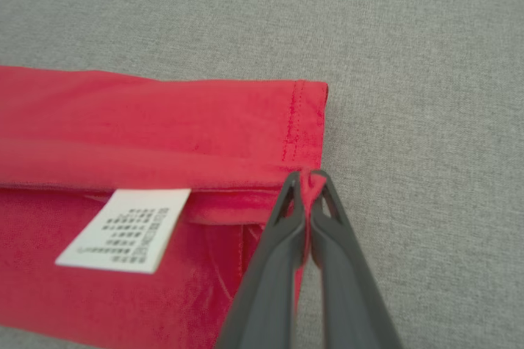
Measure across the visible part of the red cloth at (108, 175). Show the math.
Real size ≈ 14.1 cm
Opposite edges: (96, 345), (116, 75)
Apparent size = √((116 − 96)² + (345 − 75)²) = 271 px
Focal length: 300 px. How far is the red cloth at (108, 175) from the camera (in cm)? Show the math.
Depth = focal length × real size / apparent size = 300 × 14.1 / 271 = 15.6 cm
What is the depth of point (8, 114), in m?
0.167
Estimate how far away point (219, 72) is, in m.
0.186
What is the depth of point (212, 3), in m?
0.216
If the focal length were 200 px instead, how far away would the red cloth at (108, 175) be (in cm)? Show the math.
Depth = focal length × real size / apparent size = 200 × 14.1 / 271 = 10.4 cm
